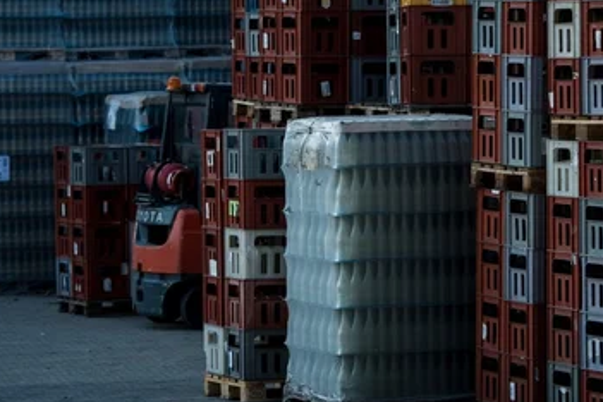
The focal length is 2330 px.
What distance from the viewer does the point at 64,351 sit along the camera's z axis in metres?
19.1

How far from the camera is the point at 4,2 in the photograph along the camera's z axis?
23.8 meters

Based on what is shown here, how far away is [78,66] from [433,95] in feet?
27.6

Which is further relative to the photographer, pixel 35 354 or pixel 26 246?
pixel 26 246

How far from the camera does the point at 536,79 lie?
14091 millimetres

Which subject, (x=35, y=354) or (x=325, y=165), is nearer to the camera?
(x=325, y=165)

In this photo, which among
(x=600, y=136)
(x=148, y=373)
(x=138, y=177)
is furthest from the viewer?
(x=138, y=177)

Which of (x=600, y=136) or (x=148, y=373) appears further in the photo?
(x=148, y=373)

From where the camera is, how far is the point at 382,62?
17.6 m

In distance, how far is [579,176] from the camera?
13.5 meters

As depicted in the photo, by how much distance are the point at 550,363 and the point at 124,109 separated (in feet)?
31.3

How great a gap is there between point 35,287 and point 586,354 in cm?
1121

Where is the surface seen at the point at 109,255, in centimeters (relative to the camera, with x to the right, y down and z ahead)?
(-180, 51, 2180)

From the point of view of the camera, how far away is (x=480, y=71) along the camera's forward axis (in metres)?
14.6

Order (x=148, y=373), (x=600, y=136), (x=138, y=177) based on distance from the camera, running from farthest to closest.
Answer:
(x=138, y=177) > (x=148, y=373) > (x=600, y=136)

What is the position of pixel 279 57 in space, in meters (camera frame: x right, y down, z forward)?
(-0.17, -1.11, 17.94)

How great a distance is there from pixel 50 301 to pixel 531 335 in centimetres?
988

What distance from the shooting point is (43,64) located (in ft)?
78.0

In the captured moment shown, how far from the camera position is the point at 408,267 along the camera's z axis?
48.7 feet

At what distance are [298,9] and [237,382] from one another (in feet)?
10.2

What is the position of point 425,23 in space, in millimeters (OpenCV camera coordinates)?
(858, -1233, 16125)

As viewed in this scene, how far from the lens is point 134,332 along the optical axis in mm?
20468

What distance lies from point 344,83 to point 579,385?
4.68 meters
